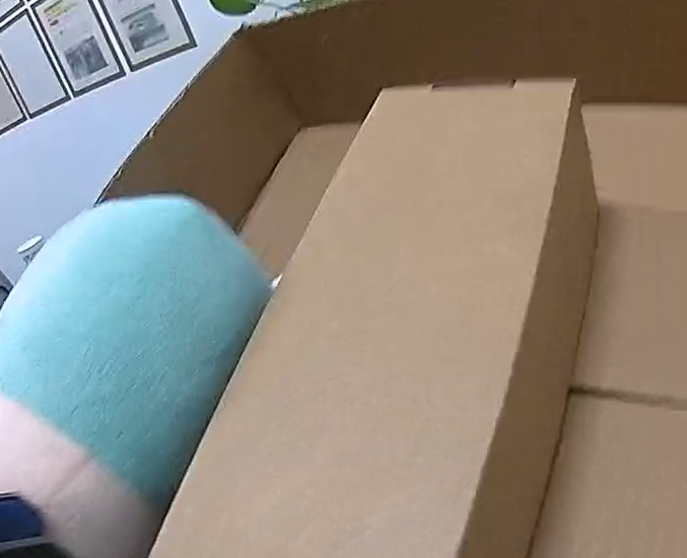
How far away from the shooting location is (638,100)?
23.4 centimetres

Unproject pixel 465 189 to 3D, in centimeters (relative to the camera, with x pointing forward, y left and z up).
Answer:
(16.3, -3.2, 2.5)

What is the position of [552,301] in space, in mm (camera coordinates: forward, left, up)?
(152, -52, -4)

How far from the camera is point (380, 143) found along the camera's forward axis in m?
0.189

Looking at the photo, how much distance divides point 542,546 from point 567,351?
53mm

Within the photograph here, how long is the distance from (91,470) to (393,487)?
2.68 inches

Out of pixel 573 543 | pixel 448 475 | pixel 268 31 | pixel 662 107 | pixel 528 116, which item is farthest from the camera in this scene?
pixel 268 31

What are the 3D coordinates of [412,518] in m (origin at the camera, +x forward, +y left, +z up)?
(0.111, -0.013, -0.045)

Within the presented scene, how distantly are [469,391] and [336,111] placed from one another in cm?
21.7

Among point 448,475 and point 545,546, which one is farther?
point 545,546

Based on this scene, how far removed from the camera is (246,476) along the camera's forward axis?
0.131 metres

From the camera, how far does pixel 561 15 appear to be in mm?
224

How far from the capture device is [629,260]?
0.192m

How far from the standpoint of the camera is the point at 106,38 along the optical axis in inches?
57.88

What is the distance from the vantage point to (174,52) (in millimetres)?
1400

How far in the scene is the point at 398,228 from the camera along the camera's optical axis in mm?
162

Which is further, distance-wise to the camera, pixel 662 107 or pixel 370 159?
pixel 662 107

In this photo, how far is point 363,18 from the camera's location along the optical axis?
0.266m

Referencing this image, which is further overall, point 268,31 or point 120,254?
point 268,31

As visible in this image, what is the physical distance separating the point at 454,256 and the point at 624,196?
0.097 m

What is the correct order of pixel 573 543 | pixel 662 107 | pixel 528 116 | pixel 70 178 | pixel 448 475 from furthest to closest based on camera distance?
1. pixel 70 178
2. pixel 662 107
3. pixel 528 116
4. pixel 573 543
5. pixel 448 475

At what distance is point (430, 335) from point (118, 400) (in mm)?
72

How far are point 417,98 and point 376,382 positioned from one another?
0.348 feet
